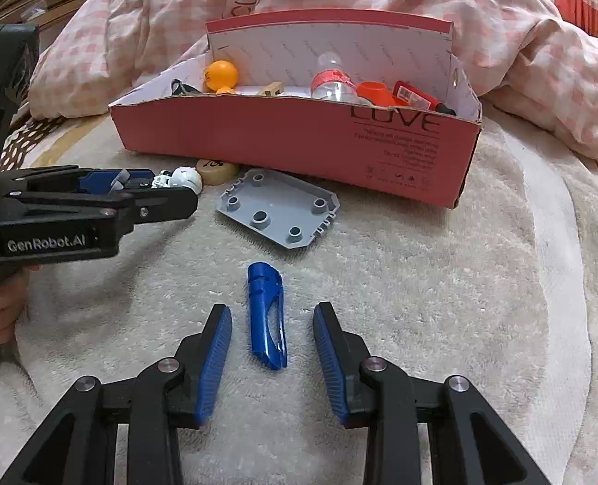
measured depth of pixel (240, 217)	160 millimetres.
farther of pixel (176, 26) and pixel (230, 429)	Pixel (176, 26).
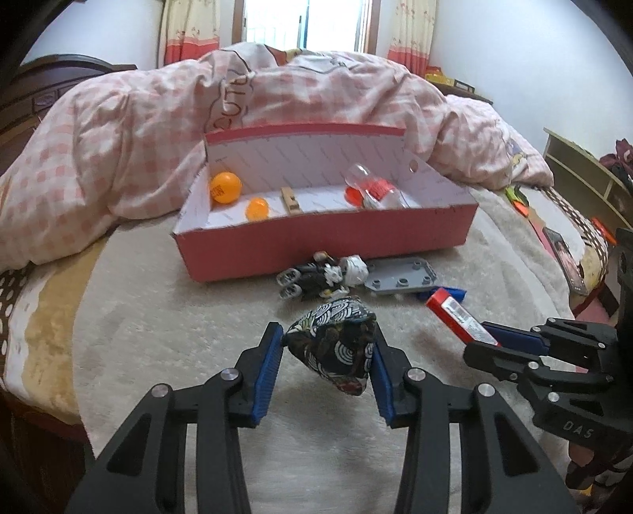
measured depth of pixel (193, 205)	203 millimetres.
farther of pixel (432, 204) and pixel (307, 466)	Pixel (432, 204).
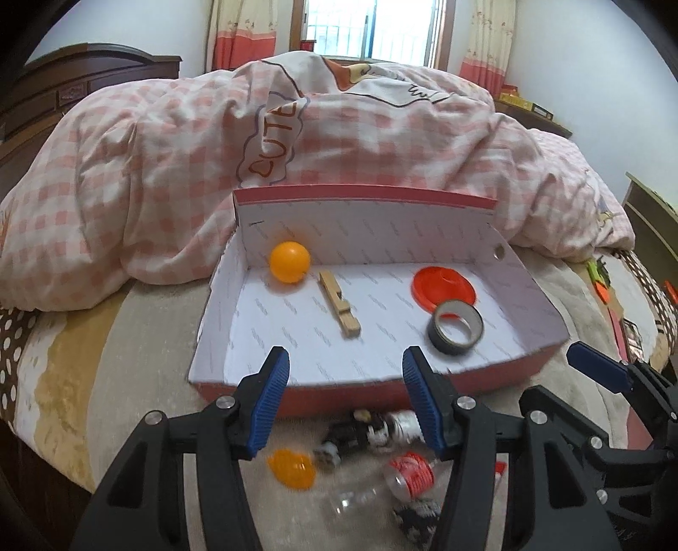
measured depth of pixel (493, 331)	220 millimetres.
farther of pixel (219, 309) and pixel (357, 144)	Pixel (357, 144).
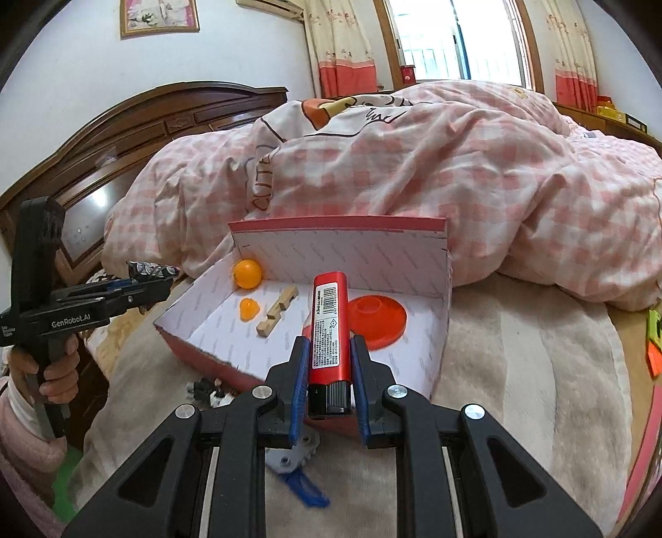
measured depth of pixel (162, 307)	355 millimetres.
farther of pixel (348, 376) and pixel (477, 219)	Pixel (477, 219).
